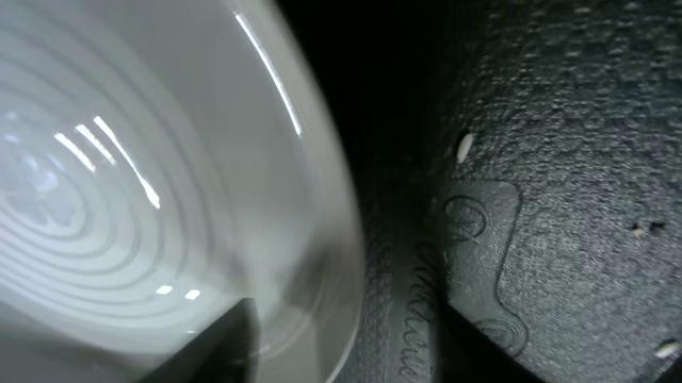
- how far away is pixel (374, 366) from the camera in this shot
- 11.8 centimeters
- Give me the range from the camera to pixel (325, 272).
- 9.9 centimeters
- Compare pixel (372, 286) with pixel (75, 345): which one is closer to the camera?
- Pixel (372, 286)
- From the viewpoint of this shot, is pixel (405, 322) under 7.5 centimeters away? True or false?
- False
- Order pixel (119, 110) and pixel (146, 282) by distance to the camera: which is closest?
- Pixel (119, 110)
- Next, the distance between pixel (75, 345) and pixel (372, 286).
- 12.8 centimeters
- Measure the straight-line distance from pixel (325, 272) to pixel (405, 322).
- 2.9 centimeters
